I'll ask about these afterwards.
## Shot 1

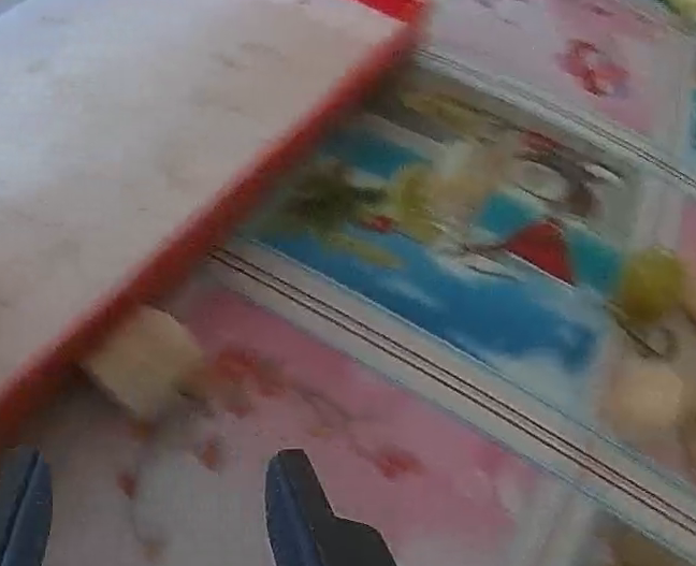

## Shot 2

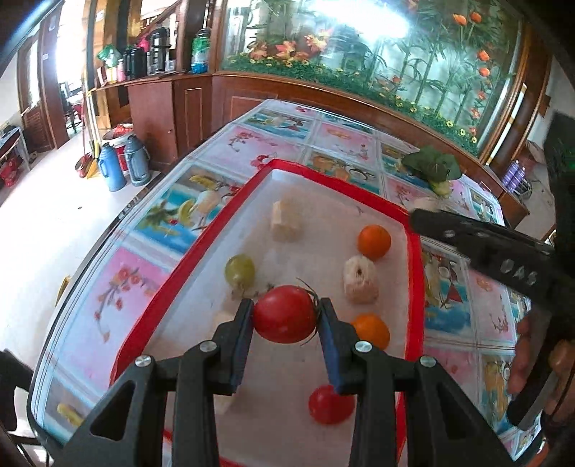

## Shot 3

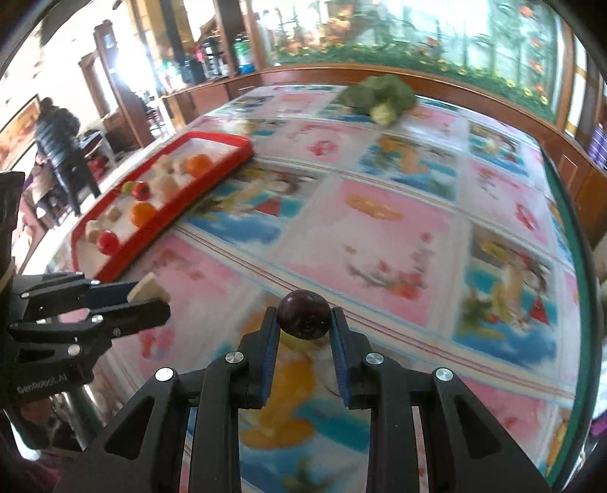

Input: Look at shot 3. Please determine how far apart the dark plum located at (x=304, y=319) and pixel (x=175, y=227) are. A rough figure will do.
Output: Just about 0.21 m.
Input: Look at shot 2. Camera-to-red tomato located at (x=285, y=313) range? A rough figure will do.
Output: Depth: 0.10 m.
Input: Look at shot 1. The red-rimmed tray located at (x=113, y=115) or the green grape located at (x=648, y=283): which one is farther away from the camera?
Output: I think the red-rimmed tray.
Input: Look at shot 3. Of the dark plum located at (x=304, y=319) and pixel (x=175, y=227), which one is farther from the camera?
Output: Pixel (x=175, y=227), it's more distant.
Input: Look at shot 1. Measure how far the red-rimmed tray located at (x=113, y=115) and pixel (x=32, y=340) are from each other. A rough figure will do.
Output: They're about 0.11 m apart.
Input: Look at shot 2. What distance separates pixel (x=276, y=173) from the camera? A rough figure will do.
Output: Its depth is about 0.27 m.
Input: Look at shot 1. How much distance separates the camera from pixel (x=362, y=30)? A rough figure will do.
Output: Its depth is about 0.29 m.
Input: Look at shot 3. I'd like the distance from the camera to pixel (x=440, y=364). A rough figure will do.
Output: I'd say 0.12 m.
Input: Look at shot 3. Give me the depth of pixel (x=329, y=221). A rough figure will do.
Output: I'd estimate 0.21 m.
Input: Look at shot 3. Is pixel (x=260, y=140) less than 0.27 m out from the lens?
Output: No.
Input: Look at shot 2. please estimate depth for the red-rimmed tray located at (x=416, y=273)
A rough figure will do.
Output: Approximately 0.20 m.
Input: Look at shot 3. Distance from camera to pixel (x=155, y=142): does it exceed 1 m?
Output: Yes.
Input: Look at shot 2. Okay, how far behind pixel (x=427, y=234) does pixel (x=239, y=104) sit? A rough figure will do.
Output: 0.96 m.
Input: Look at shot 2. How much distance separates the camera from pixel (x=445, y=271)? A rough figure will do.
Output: Roughly 0.24 m from the viewpoint.
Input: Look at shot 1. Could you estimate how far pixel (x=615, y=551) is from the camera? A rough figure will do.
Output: The depth is 0.18 m.
